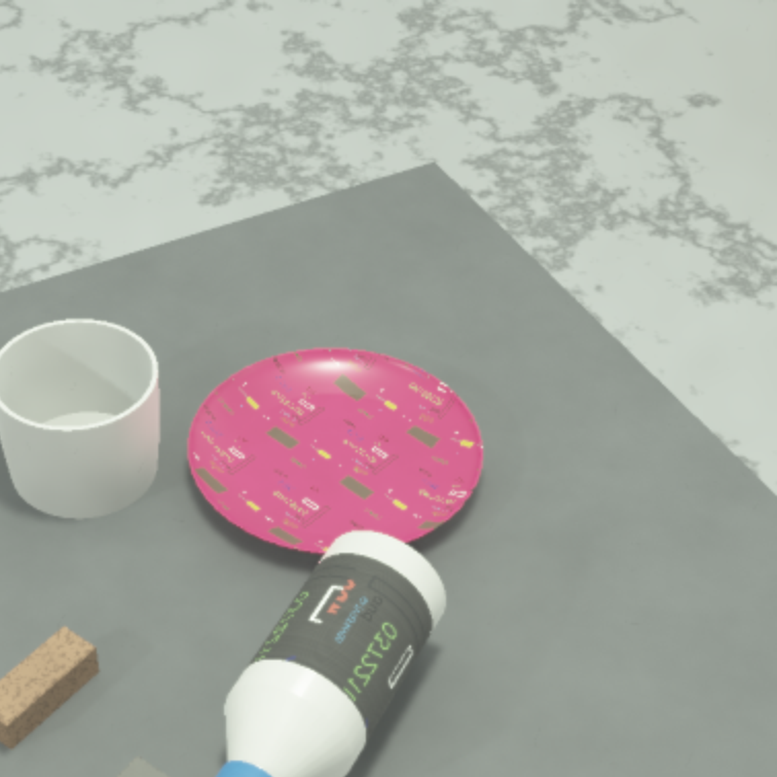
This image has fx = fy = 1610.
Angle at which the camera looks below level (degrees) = 42
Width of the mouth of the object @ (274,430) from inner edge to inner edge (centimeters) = 14.6
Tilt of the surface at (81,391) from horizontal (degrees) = 86
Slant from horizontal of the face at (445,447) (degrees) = 20
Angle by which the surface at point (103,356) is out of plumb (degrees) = 2
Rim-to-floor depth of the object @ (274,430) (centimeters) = 1.2
